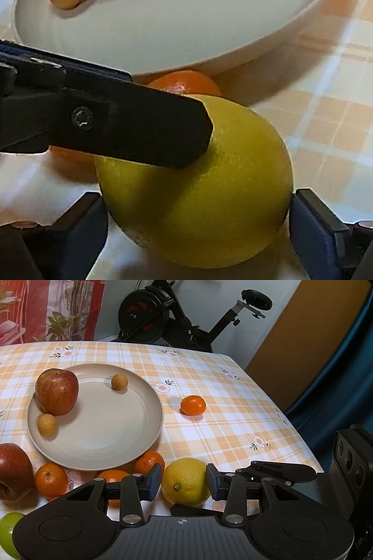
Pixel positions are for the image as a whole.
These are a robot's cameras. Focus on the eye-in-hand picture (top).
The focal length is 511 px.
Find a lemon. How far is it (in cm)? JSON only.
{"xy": [200, 185], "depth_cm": 12.9}
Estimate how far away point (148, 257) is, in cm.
18.0
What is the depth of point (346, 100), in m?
0.21
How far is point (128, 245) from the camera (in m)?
0.19
